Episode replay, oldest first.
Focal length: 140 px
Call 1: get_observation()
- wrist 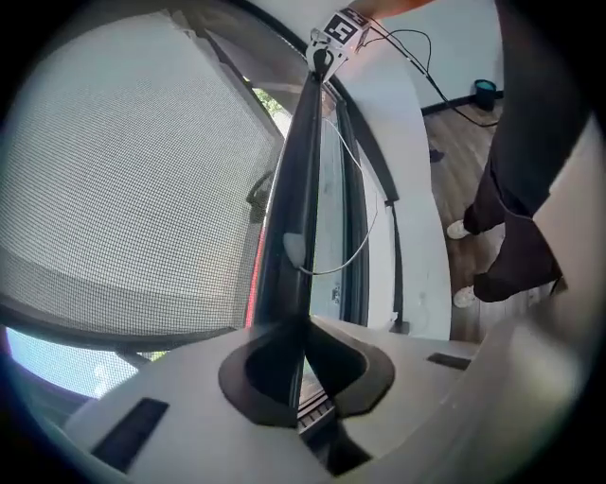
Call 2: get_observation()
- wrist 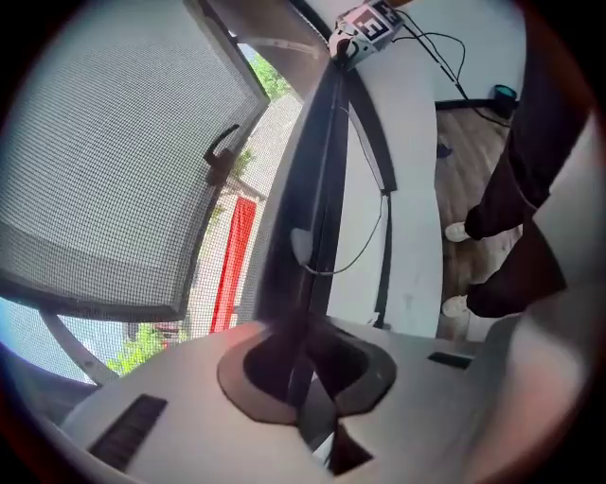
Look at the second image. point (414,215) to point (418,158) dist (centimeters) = 34.6
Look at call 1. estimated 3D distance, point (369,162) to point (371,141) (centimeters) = 13.5
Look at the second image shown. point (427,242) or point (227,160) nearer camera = point (227,160)
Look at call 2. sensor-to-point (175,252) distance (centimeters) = 27.4
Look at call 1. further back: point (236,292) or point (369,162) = point (369,162)
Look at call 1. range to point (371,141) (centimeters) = 61.8
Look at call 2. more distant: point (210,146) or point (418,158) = point (418,158)
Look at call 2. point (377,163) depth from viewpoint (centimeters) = 73.0
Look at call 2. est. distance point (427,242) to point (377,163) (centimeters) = 55.6
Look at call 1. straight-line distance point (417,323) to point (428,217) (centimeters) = 71.8
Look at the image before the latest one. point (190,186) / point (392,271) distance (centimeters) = 110.0
